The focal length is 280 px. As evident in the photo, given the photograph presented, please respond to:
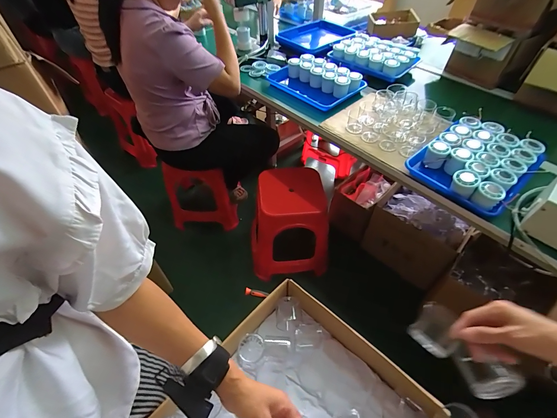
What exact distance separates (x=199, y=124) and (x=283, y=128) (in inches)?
31.60

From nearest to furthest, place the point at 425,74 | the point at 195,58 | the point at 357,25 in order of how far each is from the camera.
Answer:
1. the point at 195,58
2. the point at 425,74
3. the point at 357,25

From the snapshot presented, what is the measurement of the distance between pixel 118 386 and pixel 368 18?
5.459ft

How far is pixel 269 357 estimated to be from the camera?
1.926 feet

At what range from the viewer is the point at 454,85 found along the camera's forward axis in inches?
44.76

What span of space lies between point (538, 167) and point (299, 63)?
0.841 m

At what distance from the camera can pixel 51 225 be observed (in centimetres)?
18.5

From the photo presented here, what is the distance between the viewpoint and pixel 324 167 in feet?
6.029

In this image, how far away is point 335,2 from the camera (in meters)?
1.432

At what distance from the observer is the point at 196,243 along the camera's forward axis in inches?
61.17

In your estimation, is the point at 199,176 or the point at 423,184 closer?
the point at 423,184

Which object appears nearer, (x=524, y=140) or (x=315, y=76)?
(x=524, y=140)

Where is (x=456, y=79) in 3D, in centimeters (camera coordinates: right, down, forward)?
(70.8, -51.5, 112.0)

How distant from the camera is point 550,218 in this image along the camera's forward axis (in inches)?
23.55

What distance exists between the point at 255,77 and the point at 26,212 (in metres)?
1.122

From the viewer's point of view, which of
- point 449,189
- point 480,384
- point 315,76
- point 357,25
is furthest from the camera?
point 357,25

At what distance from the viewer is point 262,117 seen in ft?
5.770

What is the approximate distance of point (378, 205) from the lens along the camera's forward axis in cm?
123.1

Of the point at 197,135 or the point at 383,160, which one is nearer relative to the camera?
the point at 383,160

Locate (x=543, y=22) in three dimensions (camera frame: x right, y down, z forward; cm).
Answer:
(81.3, -57.4, 86.3)

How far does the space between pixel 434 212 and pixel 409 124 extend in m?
0.487

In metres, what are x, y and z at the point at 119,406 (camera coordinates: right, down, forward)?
(-0.212, 0.263, 0.374)

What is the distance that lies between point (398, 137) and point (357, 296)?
0.958m
